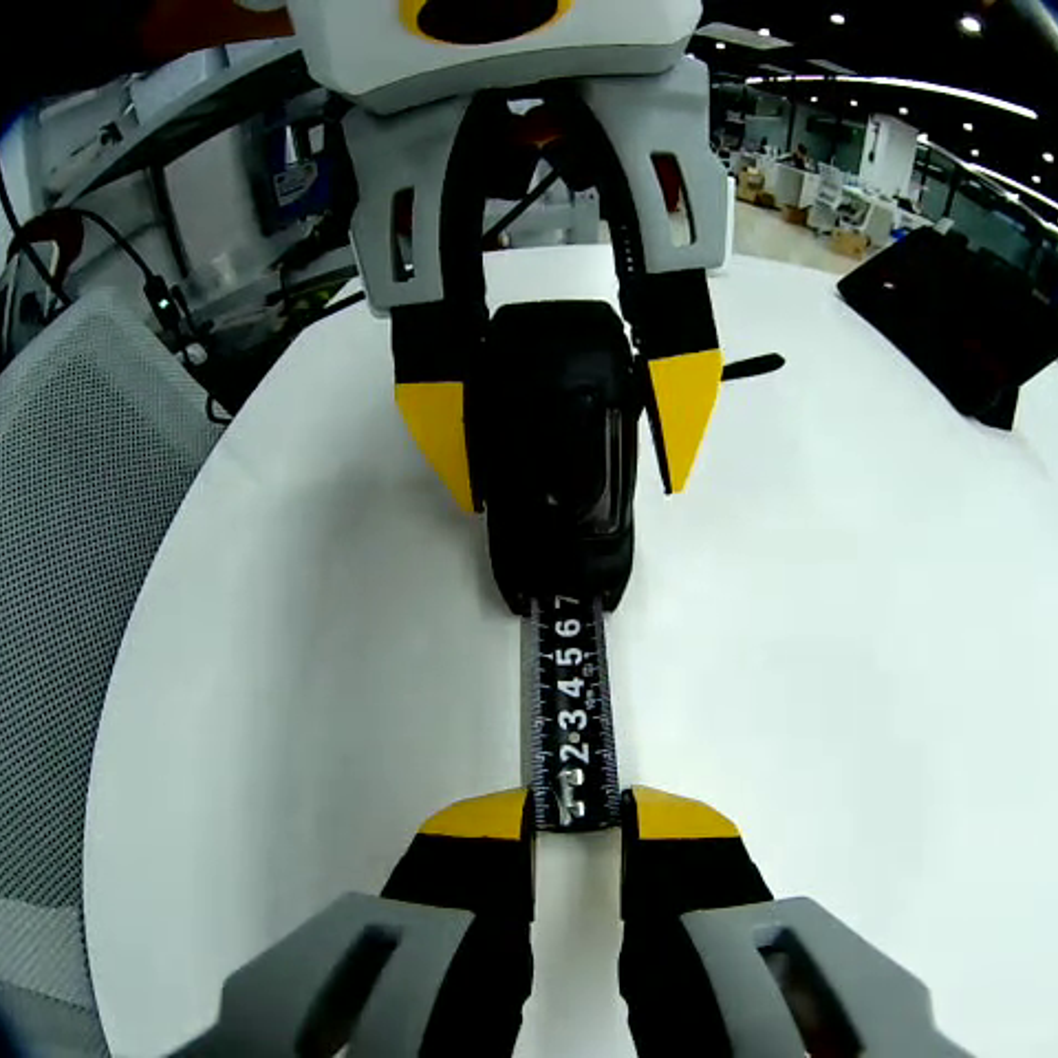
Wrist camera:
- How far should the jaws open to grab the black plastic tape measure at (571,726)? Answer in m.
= 0.022
